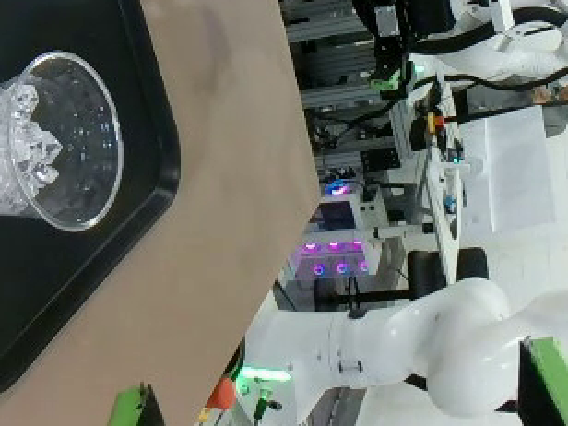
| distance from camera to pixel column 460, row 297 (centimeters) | 92.3 |
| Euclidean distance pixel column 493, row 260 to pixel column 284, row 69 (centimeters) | 402.0 |
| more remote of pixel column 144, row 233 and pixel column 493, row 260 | pixel column 493, row 260 |
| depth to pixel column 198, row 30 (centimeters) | 70.3 |
